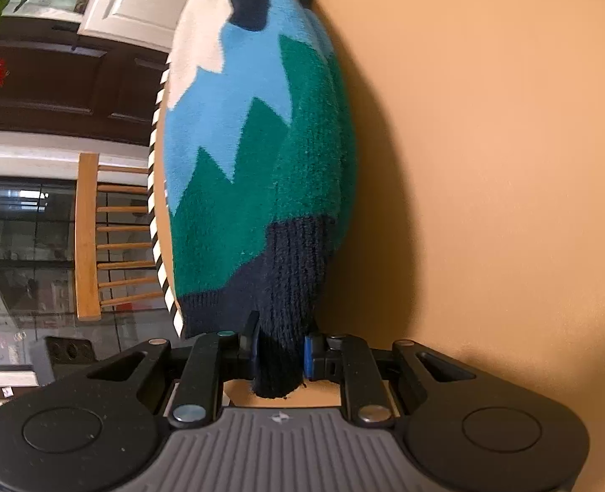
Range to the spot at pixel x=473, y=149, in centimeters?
15.2
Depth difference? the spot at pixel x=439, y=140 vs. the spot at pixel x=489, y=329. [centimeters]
2.3
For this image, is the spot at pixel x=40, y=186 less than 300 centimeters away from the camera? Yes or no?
yes
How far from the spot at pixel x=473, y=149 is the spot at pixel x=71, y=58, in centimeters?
191.3
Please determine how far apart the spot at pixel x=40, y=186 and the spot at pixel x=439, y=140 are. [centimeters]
229.9
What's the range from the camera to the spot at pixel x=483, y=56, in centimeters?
14.1
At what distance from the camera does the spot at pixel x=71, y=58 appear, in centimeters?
110.8
